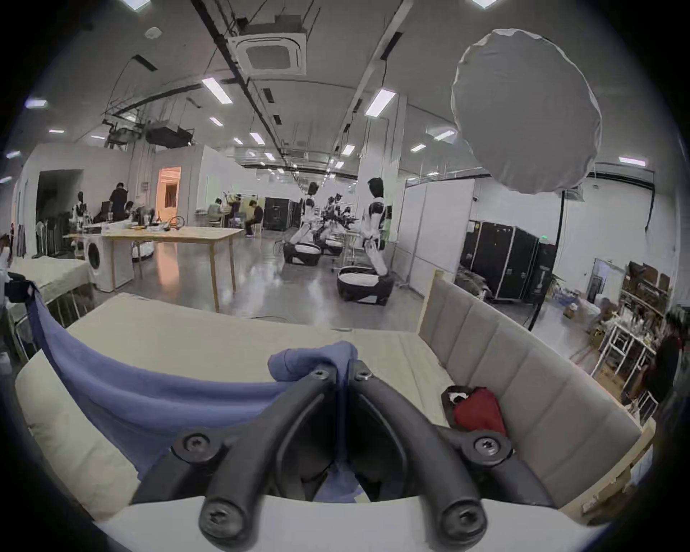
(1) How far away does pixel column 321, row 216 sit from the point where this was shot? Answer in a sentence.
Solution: The camera sees pixel column 321, row 216 at a depth of 3.57 m.
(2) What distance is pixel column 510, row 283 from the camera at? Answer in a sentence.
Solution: The estimated depth of pixel column 510, row 283 from the camera is 2.97 m.
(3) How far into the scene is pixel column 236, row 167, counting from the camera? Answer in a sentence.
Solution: From where the picture was taken, pixel column 236, row 167 is about 6.59 m away.
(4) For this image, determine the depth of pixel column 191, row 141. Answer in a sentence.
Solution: Pixel column 191, row 141 is at a depth of 4.47 m.
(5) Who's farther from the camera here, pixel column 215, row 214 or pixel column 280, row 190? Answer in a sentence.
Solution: Depth comparison of pixel column 215, row 214 and pixel column 280, row 190: the farther is pixel column 280, row 190.
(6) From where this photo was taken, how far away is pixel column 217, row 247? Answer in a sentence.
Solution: From the lens, pixel column 217, row 247 is about 4.31 m away.
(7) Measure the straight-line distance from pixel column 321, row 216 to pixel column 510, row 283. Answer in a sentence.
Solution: The Euclidean distance from pixel column 321, row 216 to pixel column 510, row 283 measures 3.73 m.
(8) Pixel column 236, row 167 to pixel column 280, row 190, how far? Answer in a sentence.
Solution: From pixel column 236, row 167 to pixel column 280, row 190 it is 2.22 m.
